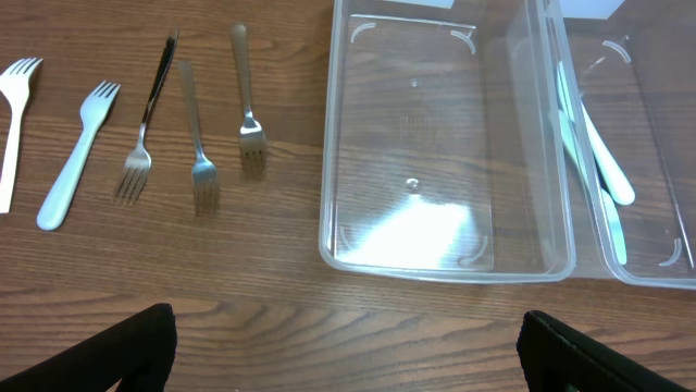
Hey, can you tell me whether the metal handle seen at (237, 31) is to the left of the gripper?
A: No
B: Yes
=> B: Yes
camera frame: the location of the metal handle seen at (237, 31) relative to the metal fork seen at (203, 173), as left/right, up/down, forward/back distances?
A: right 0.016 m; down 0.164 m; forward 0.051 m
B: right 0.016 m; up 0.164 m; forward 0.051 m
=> B: right 0.016 m; up 0.164 m; forward 0.051 m
